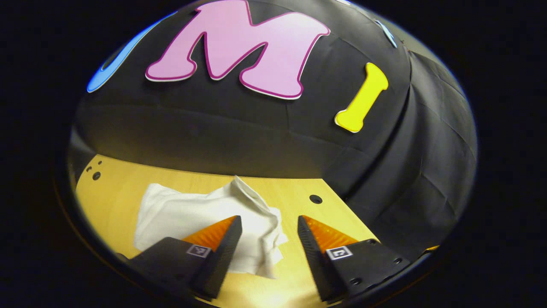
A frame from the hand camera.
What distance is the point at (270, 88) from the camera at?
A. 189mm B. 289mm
B. 289mm

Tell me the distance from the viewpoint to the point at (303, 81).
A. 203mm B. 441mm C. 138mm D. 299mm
D. 299mm

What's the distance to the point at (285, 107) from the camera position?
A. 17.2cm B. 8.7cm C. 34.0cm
C. 34.0cm

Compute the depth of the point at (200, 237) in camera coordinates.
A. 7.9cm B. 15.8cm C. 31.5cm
A. 7.9cm

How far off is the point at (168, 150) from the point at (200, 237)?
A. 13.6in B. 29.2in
A. 13.6in

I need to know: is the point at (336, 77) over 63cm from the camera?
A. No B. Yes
A. No

